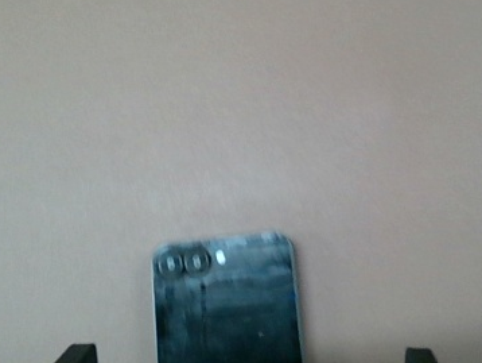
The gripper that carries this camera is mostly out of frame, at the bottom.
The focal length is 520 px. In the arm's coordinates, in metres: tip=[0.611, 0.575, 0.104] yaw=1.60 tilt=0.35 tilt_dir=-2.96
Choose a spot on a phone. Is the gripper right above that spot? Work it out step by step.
Phone: pixel (228, 327)
Going straight down, the gripper lands at: (279, 335)
Error right in the picture ≈ -0.026 m
Error up in the picture ≈ 0.005 m
Picture right, in the arm's axes = (cos(yaw), sin(yaw)) = (cos(1.60), sin(1.60)) = (-0.029, 1.000)
Picture up, in the arm's axes = (-sin(yaw), cos(yaw)) = (-1.000, -0.029)
Move = error right · picture right + error up · picture up = -0.026 · (-0.029, 1.000) + 0.005 · (-1.000, -0.029) = (-0.004, -0.026) m
Target = tip + move = (0.611, 0.575) + (-0.004, -0.026) = (0.607, 0.549) m
Distance to move = √((-0.004)² + (-0.026)²) = 0.026 m
Lined up (within 0.02 m)? 0.026 ≥ 0.02, so no
